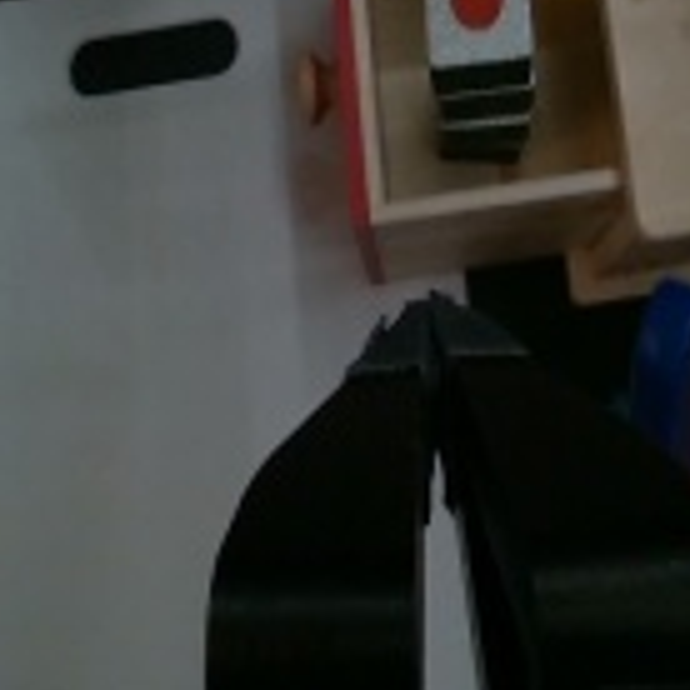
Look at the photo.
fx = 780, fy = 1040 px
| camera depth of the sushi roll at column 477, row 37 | 26 centimetres |
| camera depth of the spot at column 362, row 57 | 27 centimetres |
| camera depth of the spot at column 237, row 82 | 36 centimetres |
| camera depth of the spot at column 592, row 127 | 34 centimetres |
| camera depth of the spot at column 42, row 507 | 35 centimetres |
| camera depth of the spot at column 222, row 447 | 35 centimetres |
